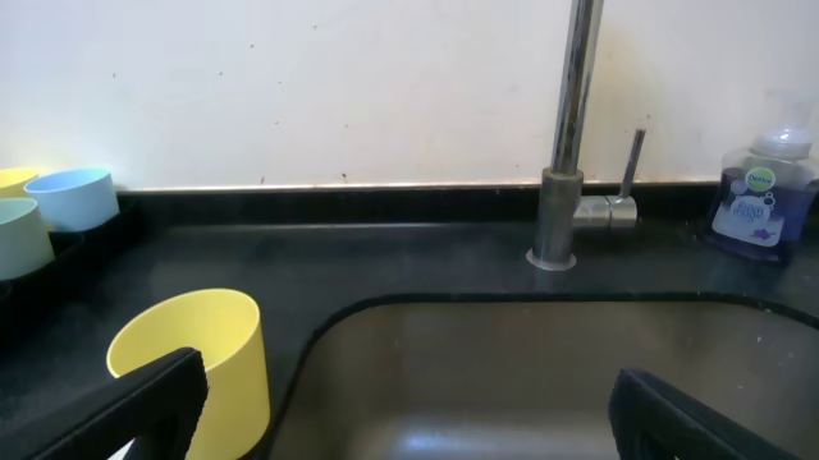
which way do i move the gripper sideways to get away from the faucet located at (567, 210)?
Left
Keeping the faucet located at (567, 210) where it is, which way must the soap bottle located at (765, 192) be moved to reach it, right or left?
Left
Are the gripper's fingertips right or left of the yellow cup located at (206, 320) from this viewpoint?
Right
